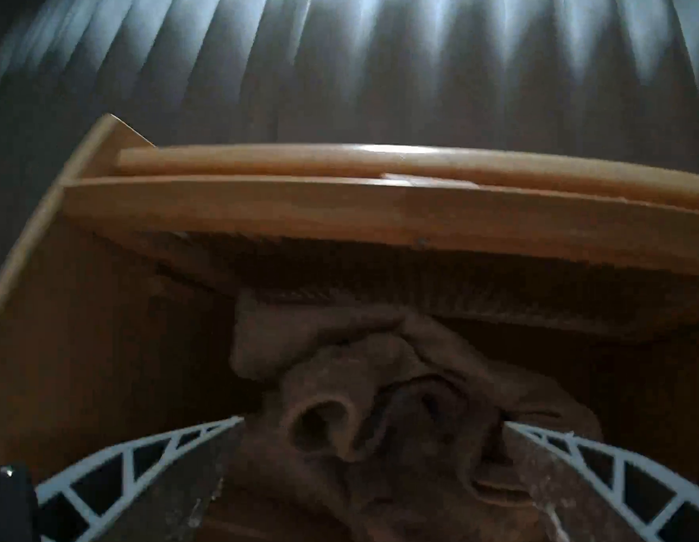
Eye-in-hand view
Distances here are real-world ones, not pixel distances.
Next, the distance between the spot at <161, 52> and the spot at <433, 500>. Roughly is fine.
166 cm
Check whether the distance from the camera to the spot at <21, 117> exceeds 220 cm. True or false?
false
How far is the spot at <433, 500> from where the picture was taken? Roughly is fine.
17 cm
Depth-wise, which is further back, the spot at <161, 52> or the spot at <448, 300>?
the spot at <161, 52>
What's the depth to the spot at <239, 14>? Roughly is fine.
134 cm
